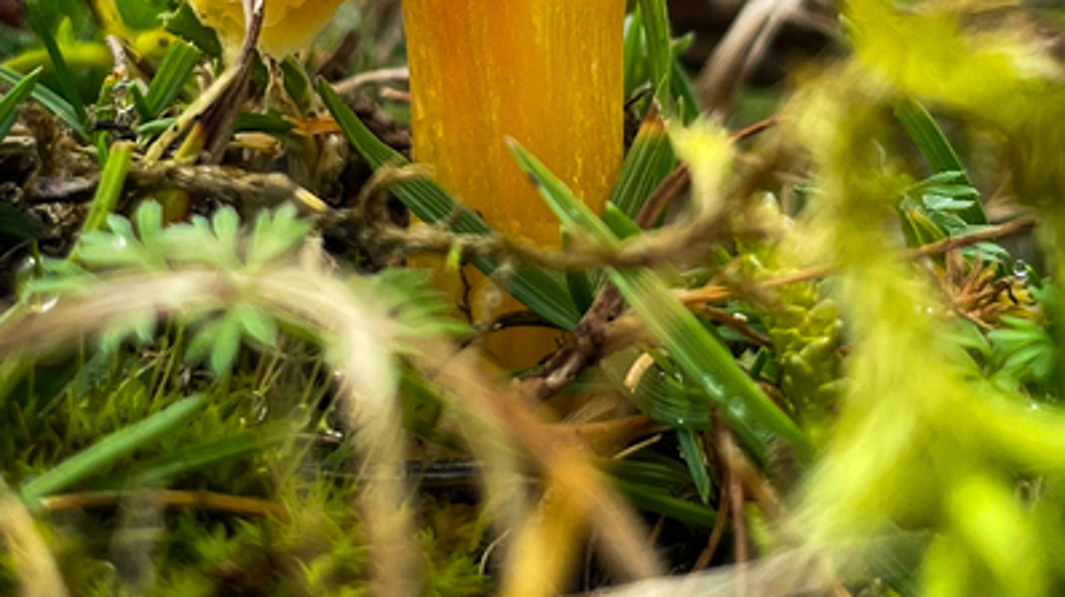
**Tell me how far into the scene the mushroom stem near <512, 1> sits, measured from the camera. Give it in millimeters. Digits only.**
132

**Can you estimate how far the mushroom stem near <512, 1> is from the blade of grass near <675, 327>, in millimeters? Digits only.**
34

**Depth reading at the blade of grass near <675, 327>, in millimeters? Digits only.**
108

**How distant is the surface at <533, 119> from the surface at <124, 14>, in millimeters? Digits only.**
39

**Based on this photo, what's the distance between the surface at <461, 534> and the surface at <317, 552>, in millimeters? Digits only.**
10

